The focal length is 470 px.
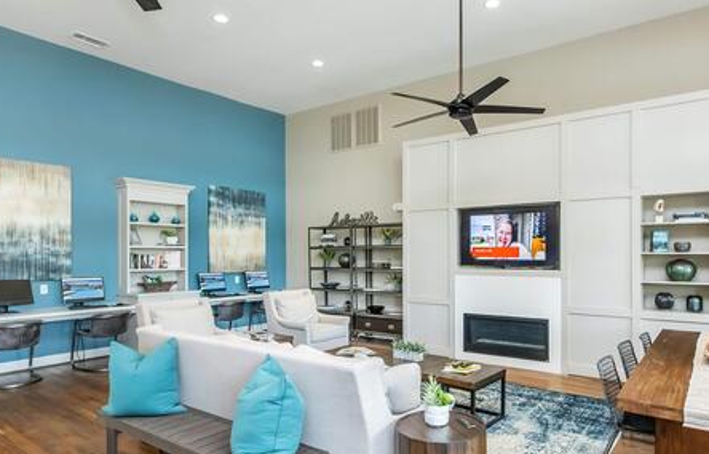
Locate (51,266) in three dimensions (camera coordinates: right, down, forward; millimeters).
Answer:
(-3685, 499, 6117)

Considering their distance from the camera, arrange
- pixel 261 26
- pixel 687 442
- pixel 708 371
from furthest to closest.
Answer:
1. pixel 261 26
2. pixel 708 371
3. pixel 687 442

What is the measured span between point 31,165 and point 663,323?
24.0ft

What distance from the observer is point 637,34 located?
206 inches

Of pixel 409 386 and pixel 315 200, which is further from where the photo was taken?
pixel 315 200

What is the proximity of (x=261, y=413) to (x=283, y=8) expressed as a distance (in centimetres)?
438

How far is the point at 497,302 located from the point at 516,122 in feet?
7.53

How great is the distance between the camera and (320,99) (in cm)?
824

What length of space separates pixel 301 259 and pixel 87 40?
14.6 ft

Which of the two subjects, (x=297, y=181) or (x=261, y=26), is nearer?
(x=261, y=26)

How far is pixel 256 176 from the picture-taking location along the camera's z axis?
857cm

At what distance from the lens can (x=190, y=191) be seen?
24.2 ft

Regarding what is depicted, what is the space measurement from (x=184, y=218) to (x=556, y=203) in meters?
5.23

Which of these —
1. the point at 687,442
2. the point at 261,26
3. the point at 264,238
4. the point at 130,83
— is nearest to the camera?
the point at 687,442

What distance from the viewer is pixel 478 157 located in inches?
232

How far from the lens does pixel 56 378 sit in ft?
18.0

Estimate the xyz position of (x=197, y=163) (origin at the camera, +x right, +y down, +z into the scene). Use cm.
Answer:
(-244, -97, 774)

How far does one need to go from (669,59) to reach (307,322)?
5163 mm

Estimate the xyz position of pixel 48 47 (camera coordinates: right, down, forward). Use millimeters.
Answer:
(-3689, -2165, 6232)

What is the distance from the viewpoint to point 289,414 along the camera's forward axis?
2.17 m

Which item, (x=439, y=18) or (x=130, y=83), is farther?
(x=130, y=83)

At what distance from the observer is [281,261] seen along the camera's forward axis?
894 cm

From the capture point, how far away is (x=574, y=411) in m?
3.88
